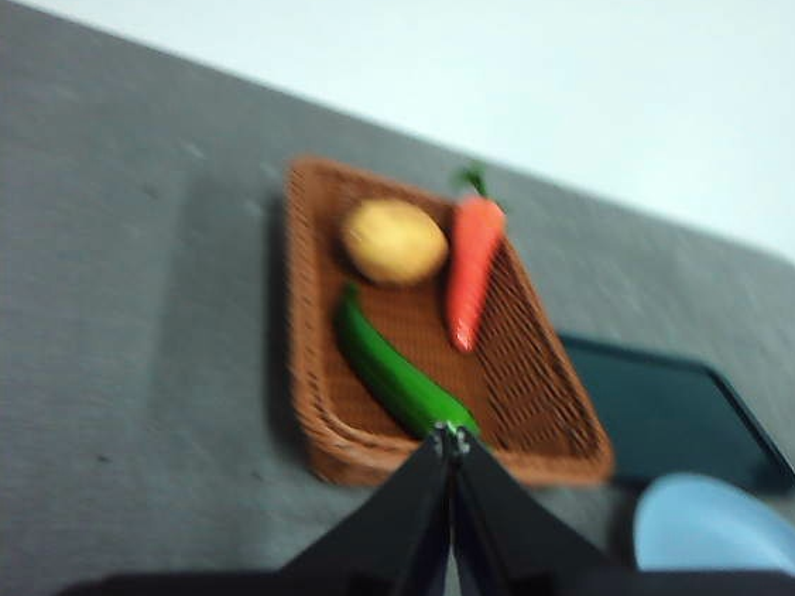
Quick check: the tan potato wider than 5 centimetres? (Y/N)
Y.
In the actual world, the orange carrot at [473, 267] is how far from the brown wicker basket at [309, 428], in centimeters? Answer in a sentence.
distance from the orange carrot to the brown wicker basket is roughly 23.9 centimetres
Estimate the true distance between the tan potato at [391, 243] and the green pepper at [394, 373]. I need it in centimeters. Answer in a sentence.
The estimated distance from the green pepper to the tan potato is 11.3 centimetres.
